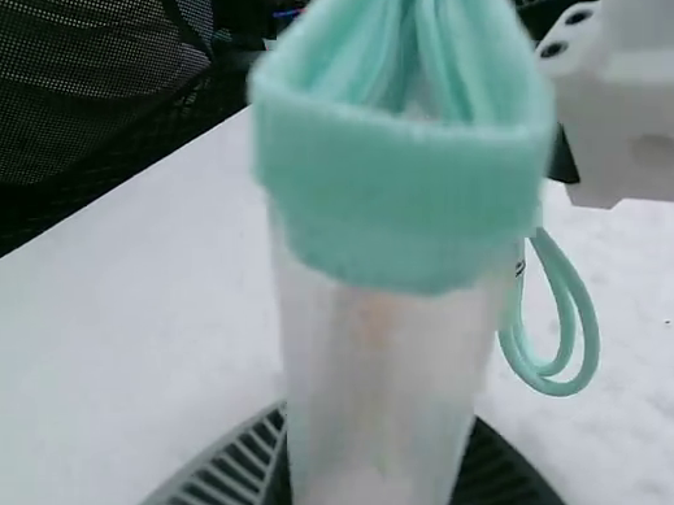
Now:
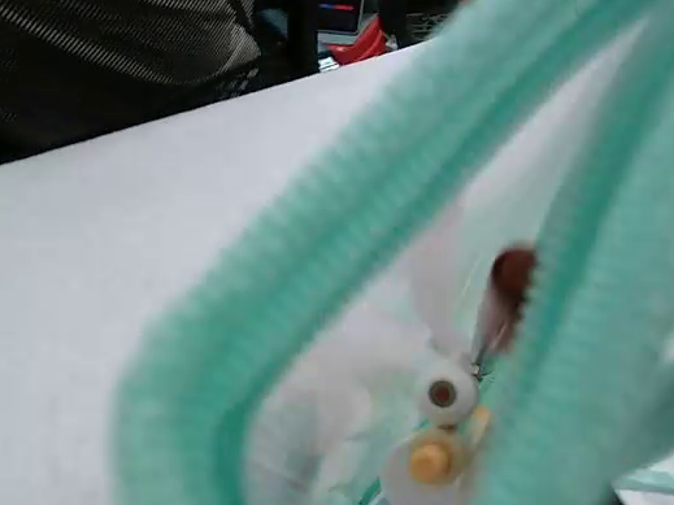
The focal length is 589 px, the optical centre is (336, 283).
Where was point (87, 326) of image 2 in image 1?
[112, 372]
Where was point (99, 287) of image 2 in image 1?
[115, 334]
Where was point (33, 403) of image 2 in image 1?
[79, 453]
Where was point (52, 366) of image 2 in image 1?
[89, 416]
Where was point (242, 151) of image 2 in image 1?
[216, 172]
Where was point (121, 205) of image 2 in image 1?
[118, 253]
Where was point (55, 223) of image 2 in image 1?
[63, 286]
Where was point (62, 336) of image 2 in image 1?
[92, 387]
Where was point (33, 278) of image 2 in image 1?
[54, 341]
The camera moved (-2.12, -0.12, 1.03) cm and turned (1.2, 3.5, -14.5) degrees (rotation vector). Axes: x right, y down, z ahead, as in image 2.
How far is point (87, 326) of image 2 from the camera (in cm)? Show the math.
Same point in image 1: (112, 372)
Lens distortion: small
Corrected for the turn = (112, 372) rotated by (-1.2, -3.5, 14.5) degrees = (52, 322)
Disparity in x = 52 - 87 = -35 px
Pixels from centre = 52 - 336 = -284 px
Depth = (focal length * move right - pixels from centre * move ahead) / disparity = (589 * (-2.12) - (-284) * 1.03) / (-35) = (-1248.68 - (-292.52)) / (-35) = -956.16 / (-35) = 27.3 cm
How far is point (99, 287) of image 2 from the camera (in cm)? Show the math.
Same point in image 1: (115, 334)
Lens distortion: small
Corrected for the turn = (115, 334) rotated by (-1.2, -3.5, 14.5) degrees = (66, 285)
Disparity in x = 66 - 99 = -33 px
Pixels from centre = 66 - 336 = -270 px
Depth = (focal length * move right - pixels from centre * move ahead) / disparity = (589 * (-2.12) - (-270) * 1.03) / (-33) = (-1248.68 - (-278.1)) / (-33) = -970.58 / (-33) = 29.4 cm
